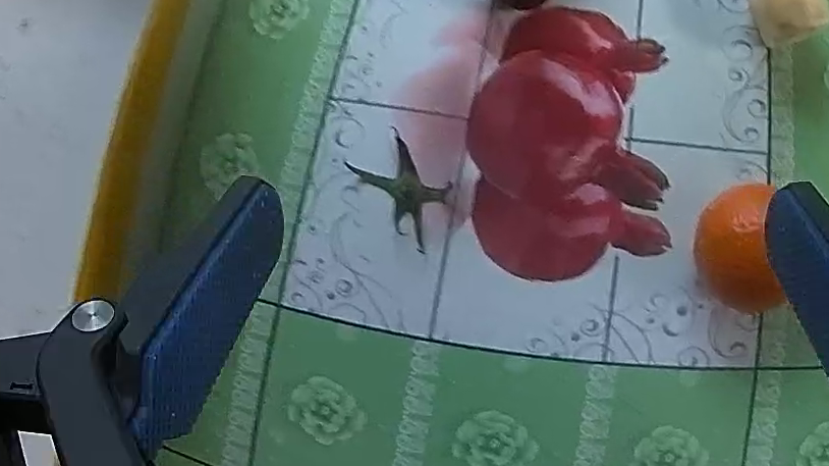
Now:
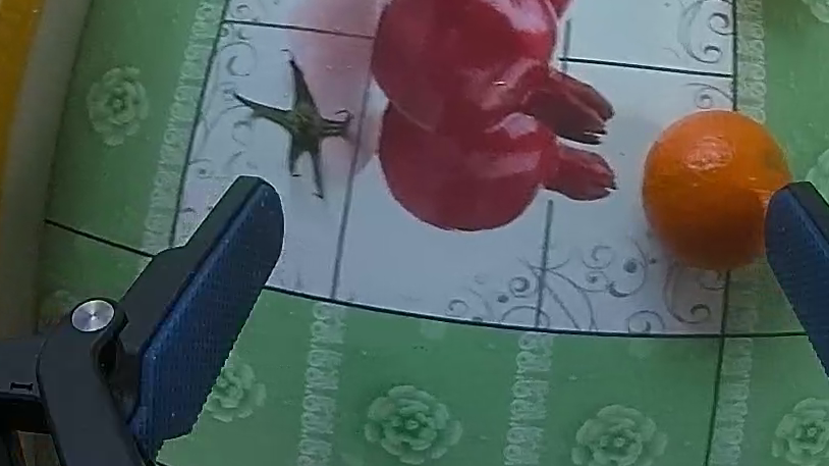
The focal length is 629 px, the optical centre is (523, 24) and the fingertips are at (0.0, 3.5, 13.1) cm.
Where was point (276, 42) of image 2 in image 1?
[381, 119]
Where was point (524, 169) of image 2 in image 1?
[596, 231]
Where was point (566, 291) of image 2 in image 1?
[628, 330]
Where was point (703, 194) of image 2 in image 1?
[744, 251]
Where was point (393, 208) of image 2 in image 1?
[484, 262]
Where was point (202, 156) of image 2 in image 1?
[312, 215]
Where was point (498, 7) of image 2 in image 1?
[573, 94]
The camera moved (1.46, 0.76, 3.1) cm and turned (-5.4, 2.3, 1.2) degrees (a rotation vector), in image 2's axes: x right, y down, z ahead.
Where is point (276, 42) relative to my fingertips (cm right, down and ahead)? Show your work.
Match in image 1: (381, 119)
Lens distortion: too large to triangulate
Depth ≈ 16.0 cm
Right of the camera ≈ -6.6 cm
Down from the camera ≈ 0.5 cm
Offset = (right, down, depth) − fingertips = (-6.6, 0.5, 16.0) − (0.0, 3.5, 13.1) = (-6.6, -3.0, 2.9) cm
Would closing now pinch that exact spot? no
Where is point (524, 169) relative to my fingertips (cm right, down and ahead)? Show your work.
Match in image 1: (596, 231)
Lens distortion: small
Without the rotation = (596, 231) rotated by (5.4, -2.3, -1.2) degrees = (573, 165)
Disparity in x = 573 − 524 = 49 px
Pixels from centre = 573 − 523 = 50 px
Depth = (focal length × move right − pixels from centre × move ahead) / disparity = (629 × 1.46 − 50 × 3.1) / 49 = (918.34 − 155) / 49 = 763.34 / 49 = 15.6 cm
Right of the camera = (x − centre x) × depth / focal length = (524 − 523) × 15.6 / 629 = 0.0 cm
Down from the camera = (y − centre y) × depth / focal length = (169 − 24) × 15.6 / 629 = 3.6 cm
Offset = (right, down, depth) − fingertips = (0.0, 3.6, 15.6) − (0.0, 3.5, 13.1) = (0.0, 0.1, 2.5) cm
Would closing now pinch that exact spot? no
